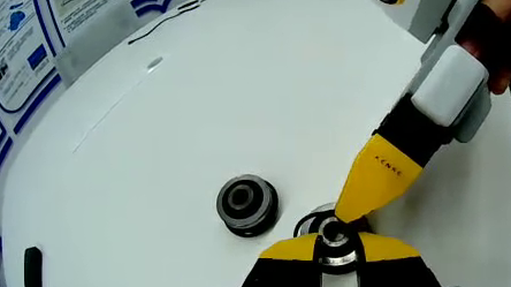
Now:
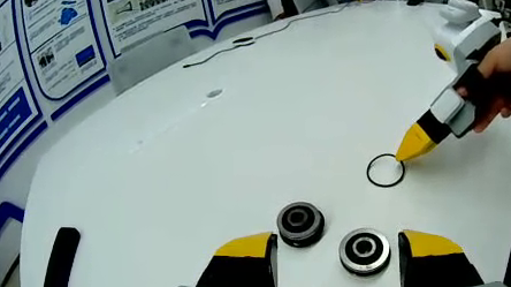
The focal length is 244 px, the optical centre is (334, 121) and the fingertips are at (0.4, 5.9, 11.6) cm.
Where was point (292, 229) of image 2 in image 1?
[236, 215]
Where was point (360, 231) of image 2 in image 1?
[325, 210]
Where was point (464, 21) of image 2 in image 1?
out of view
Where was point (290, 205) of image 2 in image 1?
[233, 180]
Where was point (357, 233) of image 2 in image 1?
[320, 213]
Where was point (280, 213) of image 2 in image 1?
[220, 193]
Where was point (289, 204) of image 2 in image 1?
[232, 179]
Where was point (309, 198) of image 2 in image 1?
[256, 171]
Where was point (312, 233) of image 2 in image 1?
[262, 217]
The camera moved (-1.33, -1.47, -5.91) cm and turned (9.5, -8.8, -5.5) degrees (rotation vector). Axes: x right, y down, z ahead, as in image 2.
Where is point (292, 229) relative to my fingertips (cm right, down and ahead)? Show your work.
Same point in image 1: (236, 215)
Lens distortion: too large to triangulate
Depth ≈ 20.4 cm
Right of the camera ≈ -3.8 cm
Down from the camera ≈ 9.8 cm
Offset = (right, down, depth) - fingertips = (-3.8, 9.8, 20.4) - (0.4, 5.9, 11.6) = (-4.2, 3.9, 8.8) cm
Between the fingers? no
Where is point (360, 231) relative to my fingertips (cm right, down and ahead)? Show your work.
Same point in image 1: (325, 210)
Lens distortion: too large to triangulate
Depth ≈ 19.6 cm
Right of the camera ≈ 2.3 cm
Down from the camera ≈ 9.5 cm
Offset = (right, down, depth) - fingertips = (2.3, 9.5, 19.6) - (0.4, 5.9, 11.6) = (1.9, 3.6, 8.0) cm
Between the fingers? no
